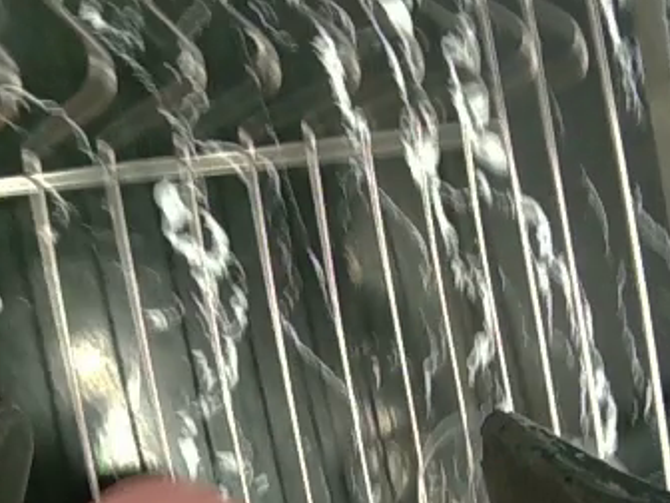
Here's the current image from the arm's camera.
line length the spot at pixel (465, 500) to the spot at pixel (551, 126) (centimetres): 20.8
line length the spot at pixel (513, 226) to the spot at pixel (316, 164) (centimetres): 11.7
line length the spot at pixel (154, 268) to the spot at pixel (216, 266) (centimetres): 2.8
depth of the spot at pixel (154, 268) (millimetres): 330
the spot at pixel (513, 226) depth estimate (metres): 0.422
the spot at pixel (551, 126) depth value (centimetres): 44.5
